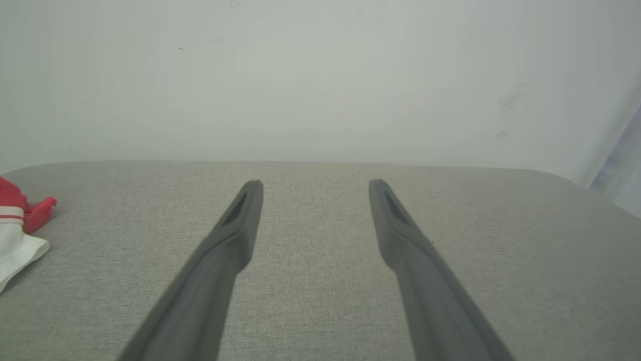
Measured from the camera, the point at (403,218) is 8.2 centimeters away.
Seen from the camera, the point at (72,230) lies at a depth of 28.1 centimeters.
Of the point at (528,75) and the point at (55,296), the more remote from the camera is the point at (528,75).
